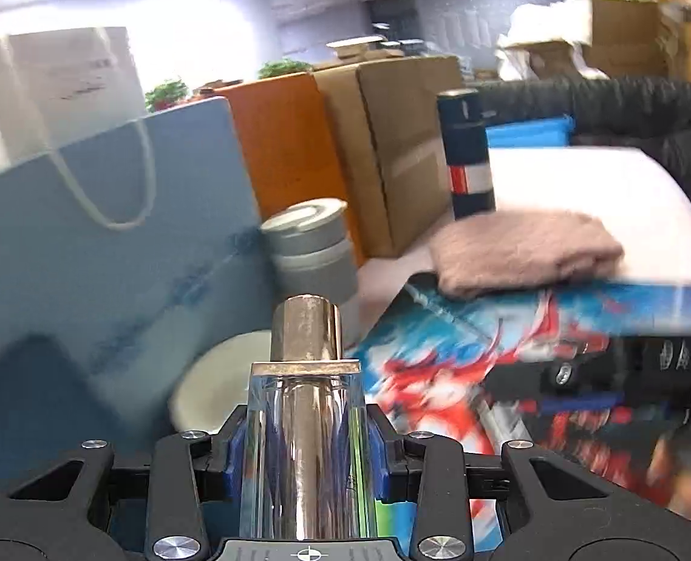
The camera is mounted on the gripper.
Which sits further from the lens, the grey round tin at (313,244) or the dark blue tube at (469,153)?
Answer: the dark blue tube
How far away does the blue paper bag at (25,281) sit from the point where this was shot? A rough figure will do.
Answer: 8 inches
Please give distance of the folded pink cloth at (523,254) from the dark blue tube at (469,153). A rough figure will do.
Answer: 7 inches
whats closer to the camera the colourful printed box at (523,348) or the cardboard box at (396,147)
Answer: the colourful printed box
Is the orange box at (292,153) less than 10 inches out from the lens? (yes/no)
Answer: no
Looking at this photo, what's the depth of the folded pink cloth at (523,254)? A rough figure will do.
Answer: 20 inches
At what distance from the camera does point (459,473) appear? A rough figure will do.
Answer: 3 inches
Checking: how far is the white round container at (220,378) from my camera right now? A rough figure will do.
Answer: 13 inches
